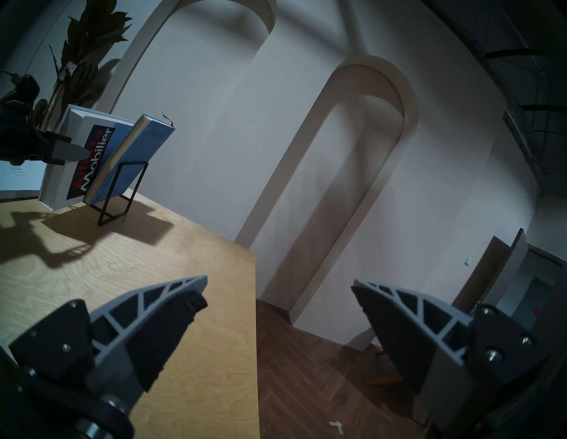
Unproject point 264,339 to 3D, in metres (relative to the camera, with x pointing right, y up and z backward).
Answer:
(-0.110, -0.849, -1.463)

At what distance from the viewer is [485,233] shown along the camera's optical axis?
7.141 ft

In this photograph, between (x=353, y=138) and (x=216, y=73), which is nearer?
(x=216, y=73)

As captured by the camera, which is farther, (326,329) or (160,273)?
(326,329)

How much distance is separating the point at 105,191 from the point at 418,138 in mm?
1938

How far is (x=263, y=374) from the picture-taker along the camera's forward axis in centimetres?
117.8

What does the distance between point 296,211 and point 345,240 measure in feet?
1.518

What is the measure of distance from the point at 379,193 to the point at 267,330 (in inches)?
53.24

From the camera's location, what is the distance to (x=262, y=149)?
1431 millimetres

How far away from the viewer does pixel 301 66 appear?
1.335 metres

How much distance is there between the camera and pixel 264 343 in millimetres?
1433

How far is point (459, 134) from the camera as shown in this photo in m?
1.606

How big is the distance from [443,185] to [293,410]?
198.5cm

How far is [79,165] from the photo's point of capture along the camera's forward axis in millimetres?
304

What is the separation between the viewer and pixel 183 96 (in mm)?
1445

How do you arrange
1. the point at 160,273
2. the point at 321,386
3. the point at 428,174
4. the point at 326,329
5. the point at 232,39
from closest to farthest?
1. the point at 160,273
2. the point at 321,386
3. the point at 232,39
4. the point at 428,174
5. the point at 326,329

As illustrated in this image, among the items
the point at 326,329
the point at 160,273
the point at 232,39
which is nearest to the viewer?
the point at 160,273

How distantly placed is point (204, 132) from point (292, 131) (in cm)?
63.9

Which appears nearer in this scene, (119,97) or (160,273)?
(160,273)

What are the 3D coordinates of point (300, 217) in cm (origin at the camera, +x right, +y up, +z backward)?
(16.3, 1.6, -178.6)

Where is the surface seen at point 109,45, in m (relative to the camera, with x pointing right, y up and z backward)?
(-1.165, 1.187, -1.103)

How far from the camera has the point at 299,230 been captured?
1.813 meters

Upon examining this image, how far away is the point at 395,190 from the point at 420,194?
0.246 m
